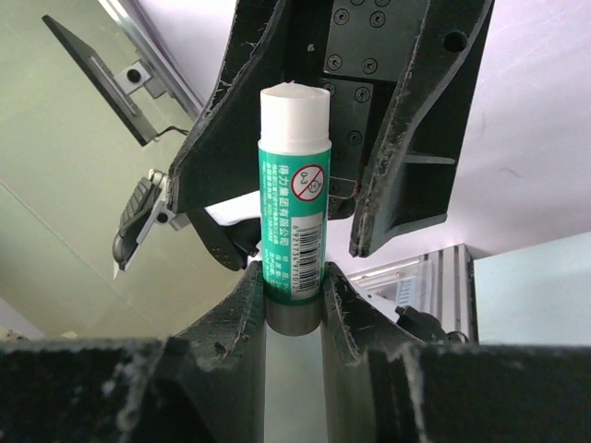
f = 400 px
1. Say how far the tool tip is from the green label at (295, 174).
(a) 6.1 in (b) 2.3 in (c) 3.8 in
(b)
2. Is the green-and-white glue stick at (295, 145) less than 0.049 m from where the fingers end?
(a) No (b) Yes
(a)
